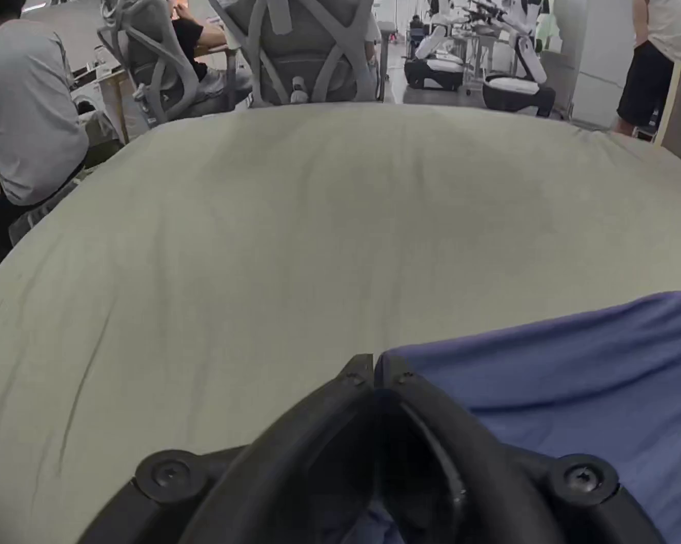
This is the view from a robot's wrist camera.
### Nearer to camera: the surface at (293, 365), or the surface at (309, 182)?
Options: the surface at (309, 182) | the surface at (293, 365)
the surface at (293, 365)

### From where this photo was taken, how far away is the surface at (551, 146)?
Options: 112 centimetres | 524 centimetres | 52 centimetres | 242 centimetres
52 centimetres

### the surface at (427, 112) further than 30 centimetres from cam
Options: No | Yes
Yes

